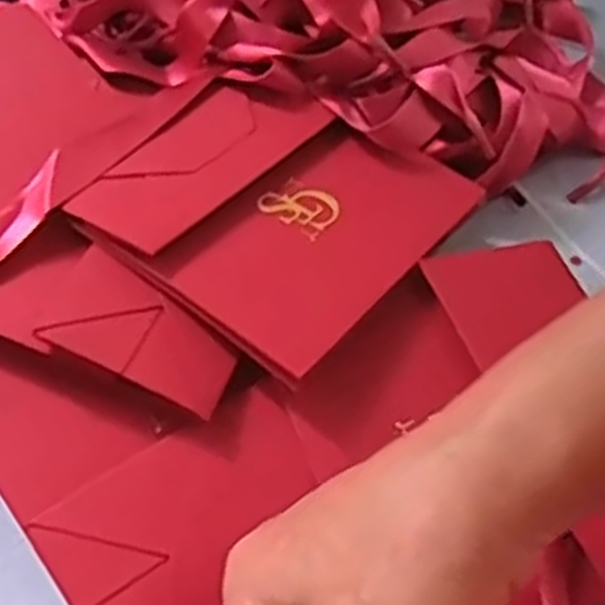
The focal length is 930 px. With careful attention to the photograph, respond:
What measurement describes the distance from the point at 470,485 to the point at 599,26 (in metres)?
0.429

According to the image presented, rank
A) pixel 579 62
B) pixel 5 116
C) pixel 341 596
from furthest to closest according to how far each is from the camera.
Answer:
pixel 579 62, pixel 5 116, pixel 341 596

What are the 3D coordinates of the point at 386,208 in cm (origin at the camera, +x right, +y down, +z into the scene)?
(3.5, -3.9, 38.8)

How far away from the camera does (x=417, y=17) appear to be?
1.534 ft

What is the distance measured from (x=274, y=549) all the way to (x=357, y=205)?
0.579 ft

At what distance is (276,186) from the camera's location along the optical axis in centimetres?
38.8

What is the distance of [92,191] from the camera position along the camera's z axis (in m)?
0.360

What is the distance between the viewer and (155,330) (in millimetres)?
338

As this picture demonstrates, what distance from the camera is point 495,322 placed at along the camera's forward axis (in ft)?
1.190

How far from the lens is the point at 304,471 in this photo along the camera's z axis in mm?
329

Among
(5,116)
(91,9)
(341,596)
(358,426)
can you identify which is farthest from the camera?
(91,9)

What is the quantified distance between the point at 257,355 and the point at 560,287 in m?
0.140

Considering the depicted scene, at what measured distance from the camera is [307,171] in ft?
1.300

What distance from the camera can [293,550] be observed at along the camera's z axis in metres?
0.243

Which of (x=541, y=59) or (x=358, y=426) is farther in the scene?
(x=541, y=59)

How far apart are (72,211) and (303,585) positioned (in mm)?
181

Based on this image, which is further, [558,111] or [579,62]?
[579,62]

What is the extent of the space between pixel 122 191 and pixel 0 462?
114 mm

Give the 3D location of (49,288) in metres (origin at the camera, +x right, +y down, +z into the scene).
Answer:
(-0.094, -0.005, 0.339)

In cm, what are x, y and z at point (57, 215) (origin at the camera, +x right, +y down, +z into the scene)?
(-9.5, -3.4, 35.4)

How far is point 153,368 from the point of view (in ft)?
1.073
